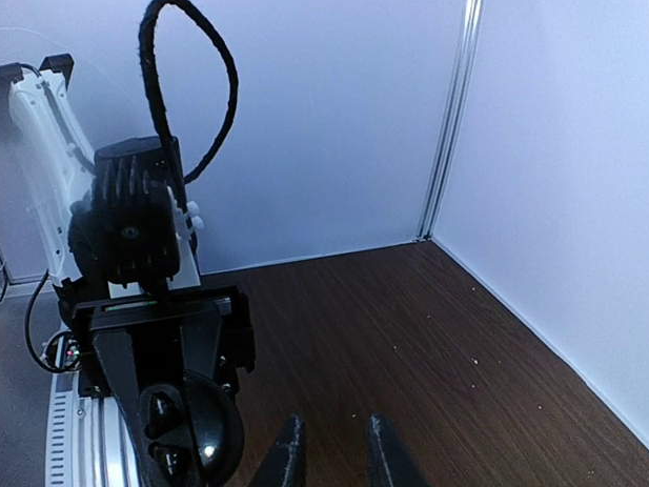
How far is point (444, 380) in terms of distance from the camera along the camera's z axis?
503mm

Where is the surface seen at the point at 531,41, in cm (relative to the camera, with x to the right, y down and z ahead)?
(41.0, -40.2, 54.7)

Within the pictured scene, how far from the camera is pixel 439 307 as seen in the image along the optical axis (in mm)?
656

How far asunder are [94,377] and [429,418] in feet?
1.404

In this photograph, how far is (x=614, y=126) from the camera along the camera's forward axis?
1.430 feet

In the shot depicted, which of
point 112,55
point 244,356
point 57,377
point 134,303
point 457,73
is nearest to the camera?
point 134,303

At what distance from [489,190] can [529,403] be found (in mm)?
454

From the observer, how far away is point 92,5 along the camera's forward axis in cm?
38.5

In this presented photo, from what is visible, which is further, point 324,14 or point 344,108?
point 344,108

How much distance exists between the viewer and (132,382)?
5.14 inches

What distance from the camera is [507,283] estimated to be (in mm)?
698

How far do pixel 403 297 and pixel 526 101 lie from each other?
0.468 metres

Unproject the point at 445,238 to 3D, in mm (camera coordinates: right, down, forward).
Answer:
(308, -13, 876)

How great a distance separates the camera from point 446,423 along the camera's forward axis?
0.436 m

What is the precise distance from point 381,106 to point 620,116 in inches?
18.55

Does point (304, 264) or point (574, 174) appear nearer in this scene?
point (574, 174)

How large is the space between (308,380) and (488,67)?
71.9 centimetres

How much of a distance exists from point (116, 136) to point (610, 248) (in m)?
0.865

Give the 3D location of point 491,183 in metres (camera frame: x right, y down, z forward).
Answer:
(0.365, -0.131, 0.715)

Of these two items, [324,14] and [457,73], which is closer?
[324,14]

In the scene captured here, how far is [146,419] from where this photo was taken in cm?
11.0

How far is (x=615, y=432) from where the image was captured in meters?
0.396

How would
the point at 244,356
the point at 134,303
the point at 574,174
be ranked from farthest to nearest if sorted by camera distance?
the point at 574,174
the point at 244,356
the point at 134,303
